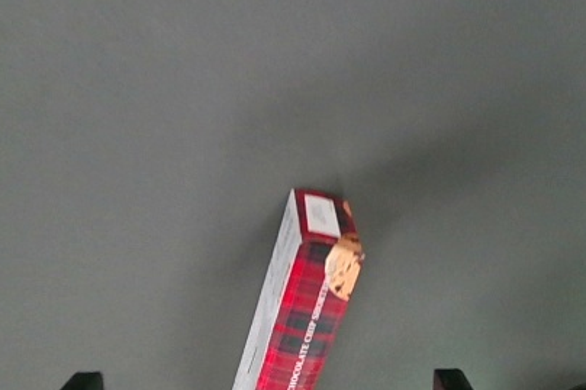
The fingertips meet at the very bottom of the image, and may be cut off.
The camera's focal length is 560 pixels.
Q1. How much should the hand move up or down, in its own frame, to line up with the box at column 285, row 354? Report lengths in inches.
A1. Down: 3.0 inches.

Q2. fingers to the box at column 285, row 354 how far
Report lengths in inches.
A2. About 7.4 inches.

